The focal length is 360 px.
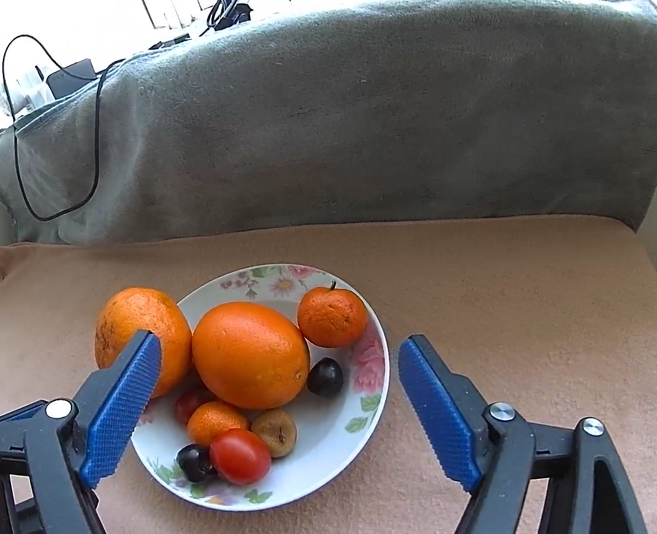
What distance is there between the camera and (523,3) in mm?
152

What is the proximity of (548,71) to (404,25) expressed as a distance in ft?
0.328

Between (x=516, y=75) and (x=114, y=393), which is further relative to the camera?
(x=516, y=75)

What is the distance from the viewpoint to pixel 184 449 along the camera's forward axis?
0.168 meters

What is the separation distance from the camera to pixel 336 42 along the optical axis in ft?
0.625

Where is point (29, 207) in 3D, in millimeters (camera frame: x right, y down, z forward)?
(-338, -64, 298)

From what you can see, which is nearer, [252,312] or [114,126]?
[252,312]

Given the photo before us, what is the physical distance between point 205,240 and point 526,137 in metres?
0.296

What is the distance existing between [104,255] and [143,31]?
81.1 centimetres

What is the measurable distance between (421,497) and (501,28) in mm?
272

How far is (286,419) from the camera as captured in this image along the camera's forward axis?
19.2 centimetres

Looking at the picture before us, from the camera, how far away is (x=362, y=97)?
216 millimetres

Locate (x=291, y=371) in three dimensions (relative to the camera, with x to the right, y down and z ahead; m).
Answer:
(-0.019, 0.057, 0.187)

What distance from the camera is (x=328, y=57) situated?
197mm

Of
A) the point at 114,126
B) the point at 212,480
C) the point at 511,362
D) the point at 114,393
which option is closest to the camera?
the point at 114,393

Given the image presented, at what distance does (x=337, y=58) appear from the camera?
0.648 ft

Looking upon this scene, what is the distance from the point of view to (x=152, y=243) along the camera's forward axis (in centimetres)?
35.9

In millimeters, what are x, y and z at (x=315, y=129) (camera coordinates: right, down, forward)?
(-8, -96, 237)

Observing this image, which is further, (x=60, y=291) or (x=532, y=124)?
(x=60, y=291)

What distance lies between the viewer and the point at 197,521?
169mm

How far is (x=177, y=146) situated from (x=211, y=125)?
0.114 ft

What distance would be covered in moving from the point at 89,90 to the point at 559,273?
43.0 cm

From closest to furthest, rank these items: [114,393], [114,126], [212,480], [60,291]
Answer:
[114,393], [212,480], [114,126], [60,291]
